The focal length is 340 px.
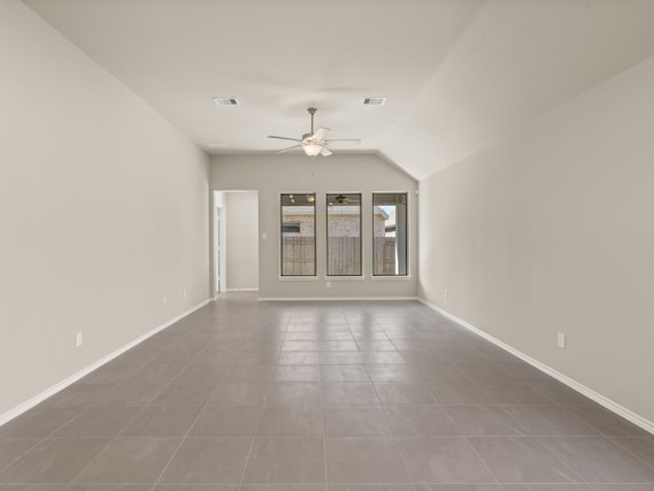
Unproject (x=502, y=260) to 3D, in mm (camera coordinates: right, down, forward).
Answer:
(2036, 174, 4009)

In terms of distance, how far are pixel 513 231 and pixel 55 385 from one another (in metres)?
4.63

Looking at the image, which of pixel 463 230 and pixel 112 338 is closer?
pixel 112 338

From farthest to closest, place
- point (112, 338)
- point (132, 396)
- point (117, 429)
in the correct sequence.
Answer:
point (112, 338) → point (132, 396) → point (117, 429)

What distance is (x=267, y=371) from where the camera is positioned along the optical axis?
10.5ft

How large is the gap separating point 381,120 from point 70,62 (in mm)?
3824

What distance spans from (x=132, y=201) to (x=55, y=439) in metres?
2.62

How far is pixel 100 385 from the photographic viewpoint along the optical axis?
2.83m

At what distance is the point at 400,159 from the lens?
261 inches

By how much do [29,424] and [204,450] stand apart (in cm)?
131

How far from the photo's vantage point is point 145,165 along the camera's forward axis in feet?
13.9

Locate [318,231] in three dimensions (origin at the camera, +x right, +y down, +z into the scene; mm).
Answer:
(-188, -298, 7261)

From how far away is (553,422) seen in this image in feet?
7.82

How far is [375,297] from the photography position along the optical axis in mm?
7257

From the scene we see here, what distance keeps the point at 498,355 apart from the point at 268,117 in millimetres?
4244

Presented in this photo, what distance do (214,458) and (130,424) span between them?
76cm

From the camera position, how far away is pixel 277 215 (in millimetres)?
7160

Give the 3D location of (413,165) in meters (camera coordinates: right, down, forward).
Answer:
(1.64, -1.54, 6.52)

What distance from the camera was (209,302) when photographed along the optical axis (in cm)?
679

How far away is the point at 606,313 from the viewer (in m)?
2.63

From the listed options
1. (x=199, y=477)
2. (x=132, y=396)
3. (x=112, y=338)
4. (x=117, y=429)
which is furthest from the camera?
(x=112, y=338)

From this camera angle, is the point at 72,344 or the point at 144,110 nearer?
the point at 72,344

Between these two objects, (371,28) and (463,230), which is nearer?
(371,28)
